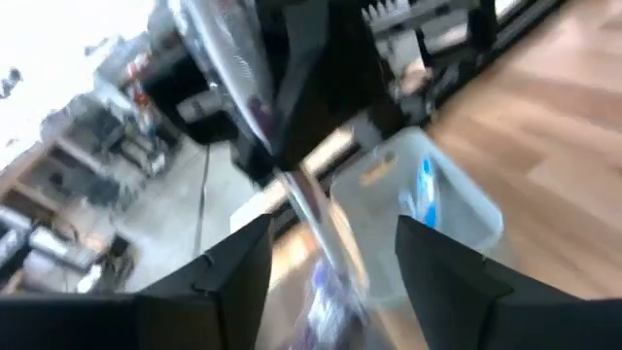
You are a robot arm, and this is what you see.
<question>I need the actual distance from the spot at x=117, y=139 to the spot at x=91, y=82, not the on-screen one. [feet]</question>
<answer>~3 feet</answer>
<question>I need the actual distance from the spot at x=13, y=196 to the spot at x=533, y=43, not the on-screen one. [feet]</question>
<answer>~17 feet</answer>
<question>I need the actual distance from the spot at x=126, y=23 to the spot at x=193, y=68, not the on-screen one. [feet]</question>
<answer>~17 feet</answer>
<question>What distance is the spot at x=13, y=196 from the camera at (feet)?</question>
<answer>~13 feet</answer>
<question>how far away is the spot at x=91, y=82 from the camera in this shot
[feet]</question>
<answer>~14 feet</answer>
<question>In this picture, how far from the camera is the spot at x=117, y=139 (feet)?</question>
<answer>~16 feet</answer>
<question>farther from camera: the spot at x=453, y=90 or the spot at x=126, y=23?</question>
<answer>the spot at x=126, y=23</answer>
